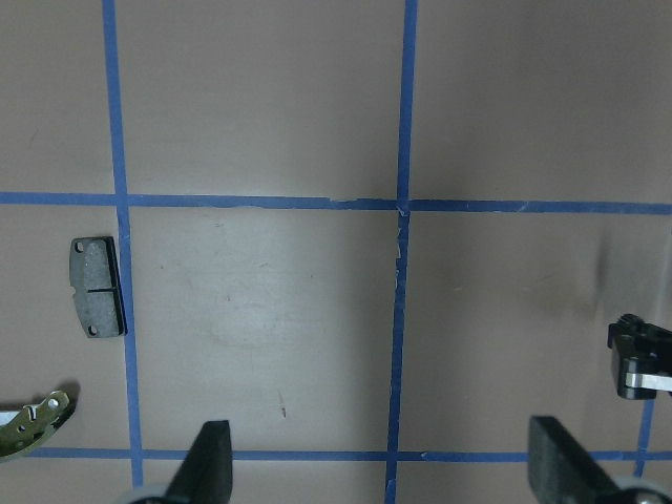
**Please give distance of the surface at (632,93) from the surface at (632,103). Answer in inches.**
0.3 in

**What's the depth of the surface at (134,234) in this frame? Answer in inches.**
16.6 in

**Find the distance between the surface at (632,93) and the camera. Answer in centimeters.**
40.5 cm

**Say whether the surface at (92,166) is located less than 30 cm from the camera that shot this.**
No

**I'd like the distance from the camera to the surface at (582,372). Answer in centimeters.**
45.1 cm

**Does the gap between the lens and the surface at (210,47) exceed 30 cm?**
Yes

